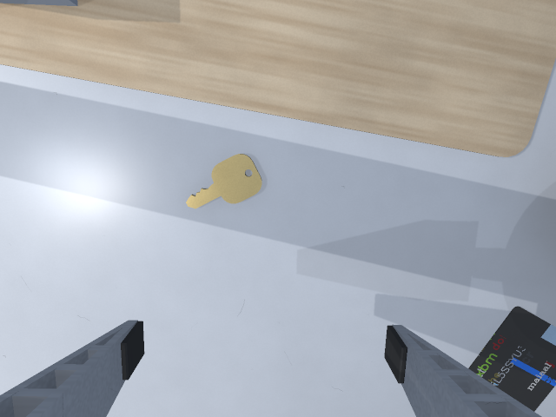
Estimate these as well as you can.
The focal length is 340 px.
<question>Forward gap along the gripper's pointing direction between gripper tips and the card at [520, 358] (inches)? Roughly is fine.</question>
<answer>3in.</answer>
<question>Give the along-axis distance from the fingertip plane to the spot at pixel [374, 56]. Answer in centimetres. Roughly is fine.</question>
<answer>7cm.</answer>
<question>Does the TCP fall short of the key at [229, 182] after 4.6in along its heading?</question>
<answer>No.</answer>
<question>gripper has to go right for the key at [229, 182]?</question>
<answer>No.</answer>
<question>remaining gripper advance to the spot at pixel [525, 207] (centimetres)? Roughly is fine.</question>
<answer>8cm.</answer>
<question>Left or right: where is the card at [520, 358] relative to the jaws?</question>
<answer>Right.</answer>
